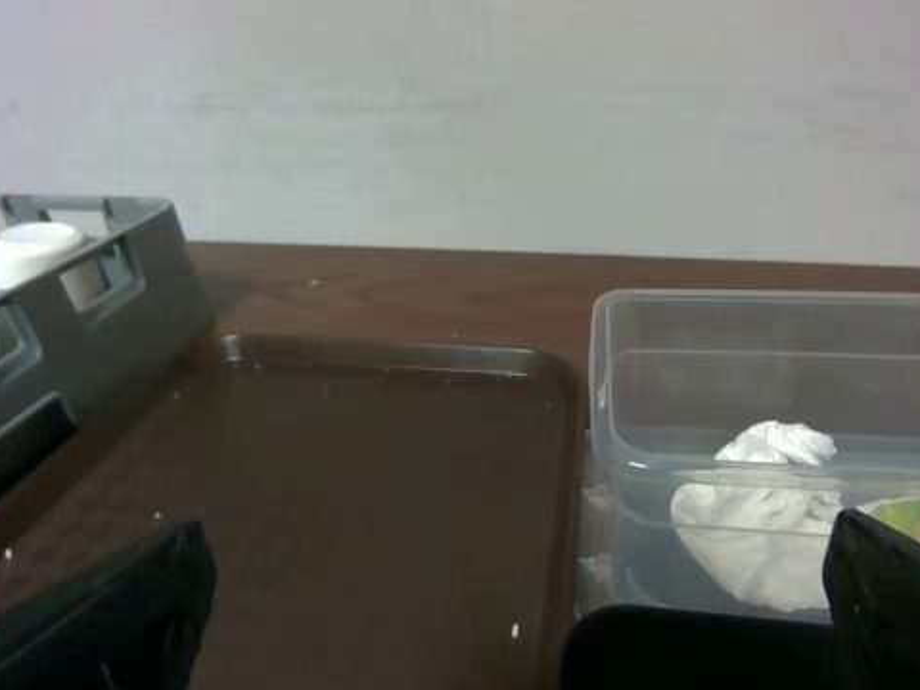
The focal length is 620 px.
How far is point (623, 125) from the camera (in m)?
0.549
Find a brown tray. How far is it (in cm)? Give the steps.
Position in the image: (368, 460)
Opposite edges: (3, 501), (574, 528)
Span in the image = √((574 - 3)² + (528 - 501)²) = 572 px
Real span ≈ 30.4 cm
Depth = focal length × real span / span in the image = 620 × 30.4 / 572 = 33.0 cm
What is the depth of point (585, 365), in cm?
43.7
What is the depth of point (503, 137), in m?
0.572
